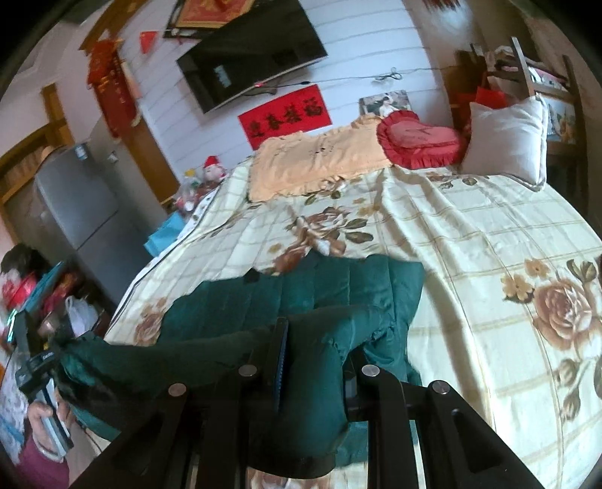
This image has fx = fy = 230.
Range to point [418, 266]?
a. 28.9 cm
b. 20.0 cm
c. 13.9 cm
a
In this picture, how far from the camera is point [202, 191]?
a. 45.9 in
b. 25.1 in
a
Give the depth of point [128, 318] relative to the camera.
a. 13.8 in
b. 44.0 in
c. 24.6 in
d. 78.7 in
c
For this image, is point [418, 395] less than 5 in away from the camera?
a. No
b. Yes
b
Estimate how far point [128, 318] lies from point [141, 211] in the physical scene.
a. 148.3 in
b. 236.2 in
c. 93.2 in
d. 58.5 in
d
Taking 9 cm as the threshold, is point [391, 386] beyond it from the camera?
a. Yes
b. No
b
